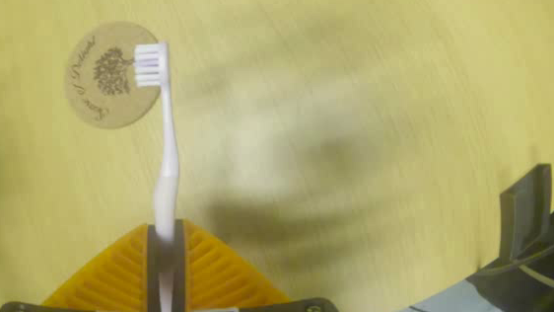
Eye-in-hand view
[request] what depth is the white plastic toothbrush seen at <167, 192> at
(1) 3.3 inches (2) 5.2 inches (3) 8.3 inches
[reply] (2)
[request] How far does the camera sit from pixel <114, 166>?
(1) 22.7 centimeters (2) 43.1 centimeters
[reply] (1)
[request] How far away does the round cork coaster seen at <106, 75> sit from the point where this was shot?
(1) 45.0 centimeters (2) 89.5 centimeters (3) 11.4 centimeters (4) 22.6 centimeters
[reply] (4)
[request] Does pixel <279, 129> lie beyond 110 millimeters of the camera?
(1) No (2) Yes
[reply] (2)
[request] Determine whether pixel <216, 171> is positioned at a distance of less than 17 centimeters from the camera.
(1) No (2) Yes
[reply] (1)
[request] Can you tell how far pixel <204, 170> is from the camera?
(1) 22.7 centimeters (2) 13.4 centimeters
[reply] (1)
